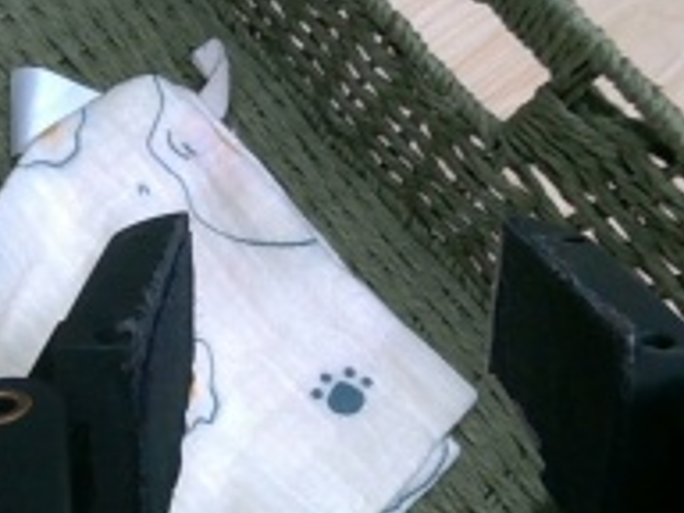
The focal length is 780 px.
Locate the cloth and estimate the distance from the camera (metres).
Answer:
(272, 336), 0.232 metres

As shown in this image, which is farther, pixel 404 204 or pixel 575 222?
pixel 404 204

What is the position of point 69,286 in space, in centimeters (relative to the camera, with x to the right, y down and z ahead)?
(-7.8, 0.9, 21.6)

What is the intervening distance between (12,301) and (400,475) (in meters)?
0.12

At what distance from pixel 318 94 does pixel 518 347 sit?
0.606ft

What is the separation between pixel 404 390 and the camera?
239 mm

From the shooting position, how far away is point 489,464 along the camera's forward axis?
25.8 cm

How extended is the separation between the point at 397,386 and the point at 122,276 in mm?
163

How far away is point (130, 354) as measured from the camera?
0.07 m

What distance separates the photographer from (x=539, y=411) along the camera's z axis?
0.304 ft

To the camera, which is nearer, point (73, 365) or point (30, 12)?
point (73, 365)

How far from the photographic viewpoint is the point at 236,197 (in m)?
0.24

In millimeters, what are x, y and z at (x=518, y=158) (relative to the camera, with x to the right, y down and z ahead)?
(48, -27, 215)

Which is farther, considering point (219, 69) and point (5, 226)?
point (219, 69)

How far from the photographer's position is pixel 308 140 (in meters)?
0.27

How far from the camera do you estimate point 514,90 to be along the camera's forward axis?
32.0cm

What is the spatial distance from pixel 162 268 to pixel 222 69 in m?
0.18

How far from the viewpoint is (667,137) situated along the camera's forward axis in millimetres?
176
